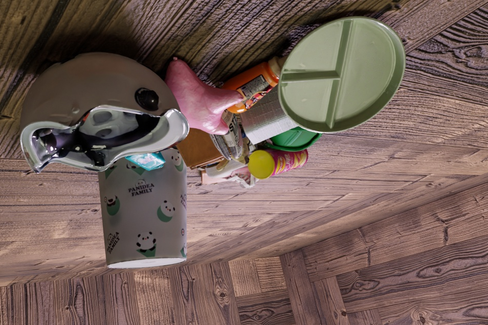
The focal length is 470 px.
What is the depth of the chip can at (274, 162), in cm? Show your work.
Edges: (247, 166), (307, 159)
Physical span across the line of sight ≈ 15.5 cm
Apparent span = √((307 − 247)² + (166 − 159)²) = 60 px
Depth = focal length × physical span ÷ apparent span = 470 × 15.5 ÷ 60 = 121.4 cm
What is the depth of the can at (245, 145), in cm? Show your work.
Edges: (213, 144), (257, 148)
Physical span across the line of sight ≈ 10.9 cm
Apparent span = √((257 − 213)² + (148 − 144)²) = 44 px
Depth = focal length × physical span ÷ apparent span = 470 × 10.9 ÷ 44 = 116.4 cm
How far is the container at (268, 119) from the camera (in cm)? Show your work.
Edges: (244, 133), (284, 111)
Physical span across the line of sight ≈ 9.3 cm
Apparent span = √((284 − 244)² + (133 − 111)²) = 46 px
Depth = focal length × physical span ÷ apparent span = 470 × 9.3 ÷ 46 = 95.0 cm
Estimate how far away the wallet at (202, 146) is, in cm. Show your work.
Edges: (190, 128), (212, 164)
Physical span across the line of sight ≈ 9.2 cm
Apparent span = √((212 − 190)² + (164 − 128)²) = 42 px
Depth = focal length × physical span ÷ apparent span = 470 × 9.2 ÷ 42 = 103.0 cm
